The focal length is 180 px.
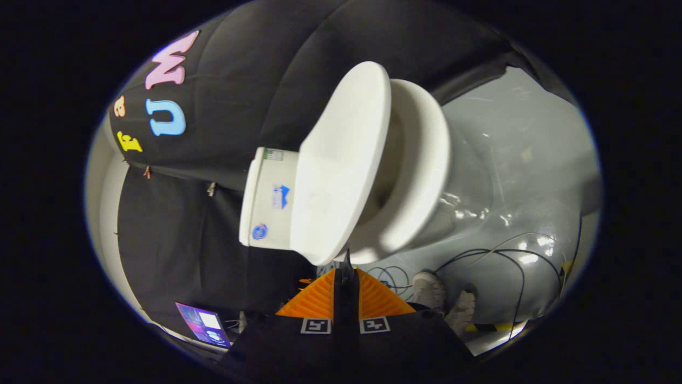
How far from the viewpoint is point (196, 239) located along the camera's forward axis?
925 millimetres

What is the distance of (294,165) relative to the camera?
590 mm

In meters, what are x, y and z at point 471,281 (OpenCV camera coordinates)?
(0.359, 0.281, 0.330)

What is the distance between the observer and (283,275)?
1231 mm

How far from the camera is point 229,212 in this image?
1.138m

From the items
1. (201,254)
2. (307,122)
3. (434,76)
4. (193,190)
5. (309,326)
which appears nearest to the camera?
(309,326)

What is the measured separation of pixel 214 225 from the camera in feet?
3.428

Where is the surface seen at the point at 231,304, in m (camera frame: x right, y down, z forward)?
(-0.862, 0.971, 0.896)

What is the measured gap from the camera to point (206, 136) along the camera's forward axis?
27.80 inches

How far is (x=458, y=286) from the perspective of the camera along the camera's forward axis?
0.363 metres

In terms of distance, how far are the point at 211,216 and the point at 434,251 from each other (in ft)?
4.513

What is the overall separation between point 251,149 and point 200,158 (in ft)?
1.485

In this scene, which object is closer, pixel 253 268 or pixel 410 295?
pixel 410 295

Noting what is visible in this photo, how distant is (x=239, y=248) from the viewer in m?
1.102

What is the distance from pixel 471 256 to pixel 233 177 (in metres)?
1.416

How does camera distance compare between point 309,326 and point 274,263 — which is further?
point 274,263

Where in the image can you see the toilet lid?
(341,164)

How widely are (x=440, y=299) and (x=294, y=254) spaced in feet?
3.969
